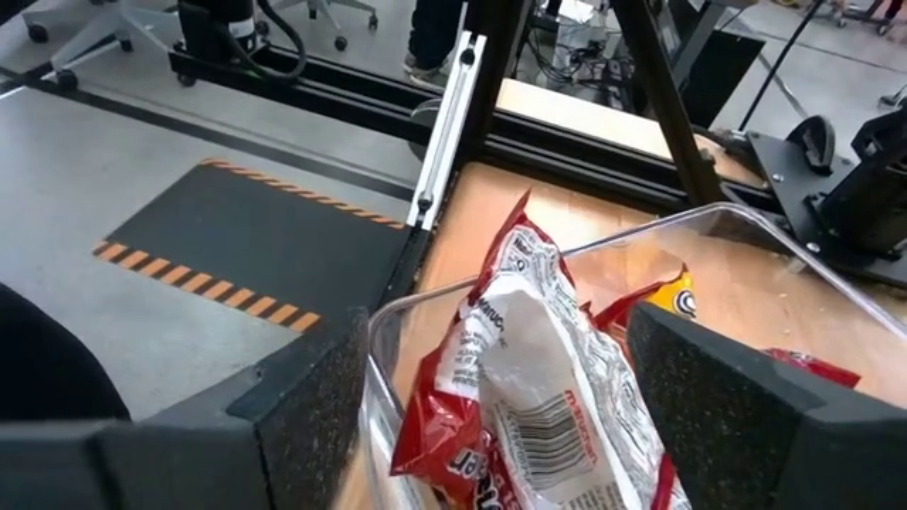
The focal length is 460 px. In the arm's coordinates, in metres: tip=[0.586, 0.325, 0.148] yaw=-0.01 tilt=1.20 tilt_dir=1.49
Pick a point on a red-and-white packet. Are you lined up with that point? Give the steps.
Red-and-white packet: at (517, 381)
Spot straight below the gripper: (486, 367)
Gap right in the image ≈ 0.013 m
Gap up in the image ≈ 0.007 m (as if seen from straight overhead; perspective puts the point's pixel below the landing spot)
Image right, in the arm's axes = (cos(yaw), sin(yaw)) = (cos(-0.01), sin(-0.01)) = (1.000, -0.010)
Image up, in the arm's axes = (-sin(yaw), cos(yaw)) = (0.010, 1.000)
Move = gap right × image right + gap up × image up = 0.013 × (1.000, -0.010) + 0.007 × (0.010, 1.000) = (0.013, 0.007) m
New position = tip + move = (0.586, 0.325) + (0.013, 0.007) = (0.599, 0.332) m
Length of the move = √(0.013² + 0.007²) = 0.015 m
Lined up (within 0.02 m)? 0.015 < 0.02, so yes
